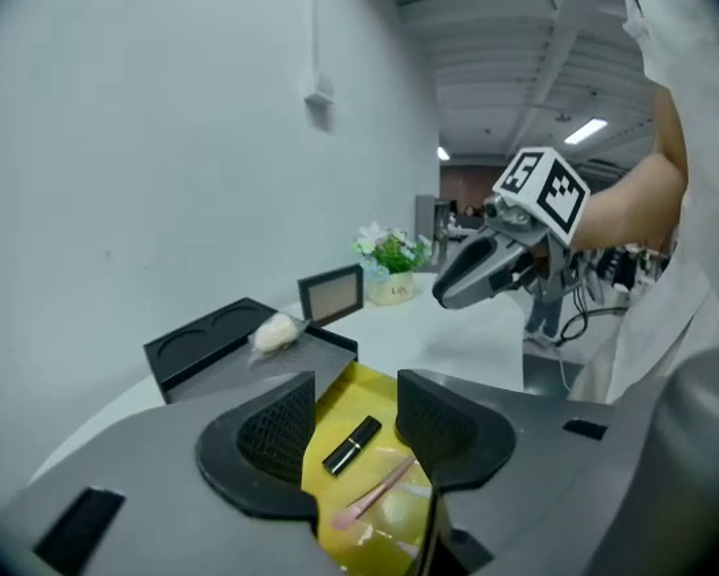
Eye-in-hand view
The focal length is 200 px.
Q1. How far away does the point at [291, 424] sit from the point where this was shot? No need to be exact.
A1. 0.08 m

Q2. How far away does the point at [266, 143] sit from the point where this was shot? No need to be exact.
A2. 0.37 m

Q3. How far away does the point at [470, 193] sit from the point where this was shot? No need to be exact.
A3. 4.74 m

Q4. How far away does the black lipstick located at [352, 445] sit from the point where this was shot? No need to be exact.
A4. 0.18 m

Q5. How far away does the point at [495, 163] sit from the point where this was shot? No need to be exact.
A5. 4.13 m

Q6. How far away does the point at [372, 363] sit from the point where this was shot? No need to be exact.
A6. 0.32 m

